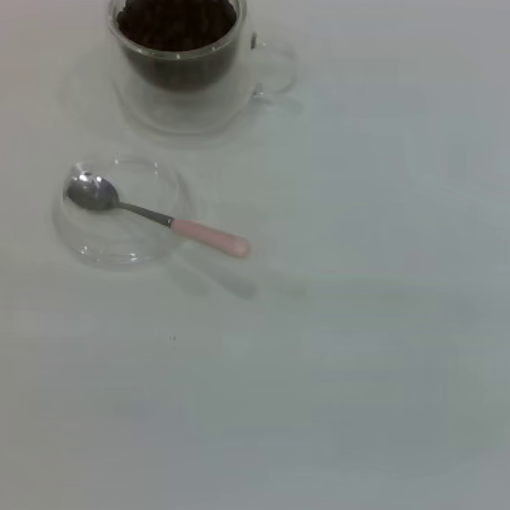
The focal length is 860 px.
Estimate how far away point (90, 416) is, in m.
0.489
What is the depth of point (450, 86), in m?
0.617
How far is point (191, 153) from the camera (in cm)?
58.2
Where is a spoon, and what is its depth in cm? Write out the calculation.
Position in the image: (90, 190)
Endpoints: (69, 182), (244, 257)
Span in pixels = √((244 - 69)² + (257 - 182)²) = 190 px
Actual span ≈ 12.8 cm
Distance from the camera = focal length · actual span / span in pixels = 860 · 12.8 / 190 = 57.9 cm
